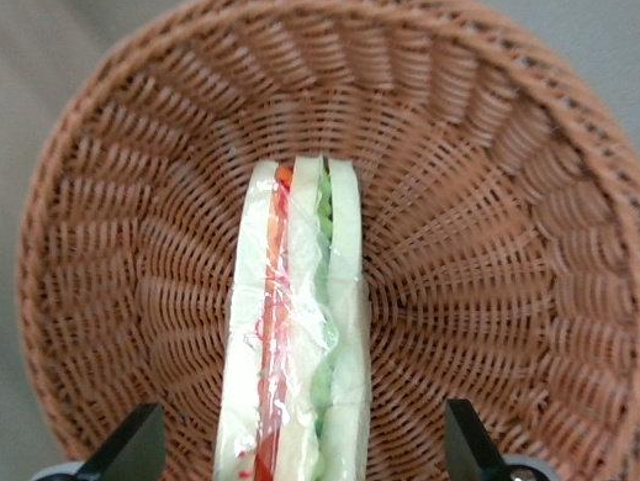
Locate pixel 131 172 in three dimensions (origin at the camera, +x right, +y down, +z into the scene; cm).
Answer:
(-9.7, -3.5, 24.9)

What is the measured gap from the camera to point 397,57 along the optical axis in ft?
0.672

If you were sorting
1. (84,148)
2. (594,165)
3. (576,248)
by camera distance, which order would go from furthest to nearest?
(84,148) > (576,248) > (594,165)

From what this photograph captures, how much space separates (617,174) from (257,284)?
14.2 cm

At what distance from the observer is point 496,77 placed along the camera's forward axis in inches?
7.19

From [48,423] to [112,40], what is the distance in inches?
8.18

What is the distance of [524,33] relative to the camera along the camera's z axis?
6.81 inches

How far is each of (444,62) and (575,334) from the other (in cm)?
13.4

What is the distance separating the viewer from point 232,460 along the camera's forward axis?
15.5cm

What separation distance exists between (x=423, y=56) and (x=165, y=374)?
22.0cm

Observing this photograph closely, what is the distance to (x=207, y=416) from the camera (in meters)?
0.279

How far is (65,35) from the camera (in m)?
0.276

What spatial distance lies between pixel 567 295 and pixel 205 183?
18.8cm

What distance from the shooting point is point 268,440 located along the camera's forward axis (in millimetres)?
155

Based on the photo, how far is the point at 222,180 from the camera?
25.2 centimetres

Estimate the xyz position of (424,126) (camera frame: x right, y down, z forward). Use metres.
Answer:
(0.051, -0.056, 0.230)

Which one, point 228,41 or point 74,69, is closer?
point 228,41

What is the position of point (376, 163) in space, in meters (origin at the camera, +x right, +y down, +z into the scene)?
(0.028, -0.038, 0.233)

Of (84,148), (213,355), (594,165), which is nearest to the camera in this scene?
(594,165)

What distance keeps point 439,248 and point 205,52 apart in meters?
0.142

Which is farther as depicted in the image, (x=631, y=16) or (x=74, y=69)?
(x=74, y=69)

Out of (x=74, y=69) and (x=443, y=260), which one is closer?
(x=443, y=260)

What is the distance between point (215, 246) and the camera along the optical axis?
0.259 meters
